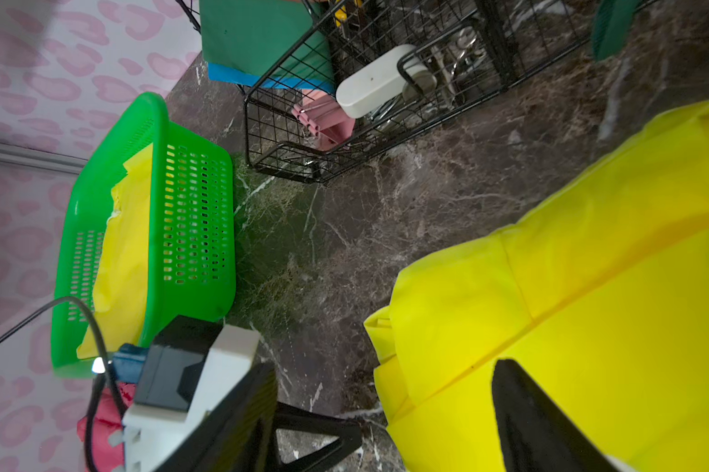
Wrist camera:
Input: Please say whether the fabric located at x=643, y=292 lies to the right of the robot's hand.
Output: yes
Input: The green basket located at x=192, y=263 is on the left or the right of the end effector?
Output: left
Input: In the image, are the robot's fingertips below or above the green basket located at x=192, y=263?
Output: below
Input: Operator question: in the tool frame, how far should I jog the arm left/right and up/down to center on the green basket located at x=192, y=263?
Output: 0.185 metres left, then 0.094 metres down
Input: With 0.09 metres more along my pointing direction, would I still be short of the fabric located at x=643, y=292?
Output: no
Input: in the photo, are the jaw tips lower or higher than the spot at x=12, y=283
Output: lower
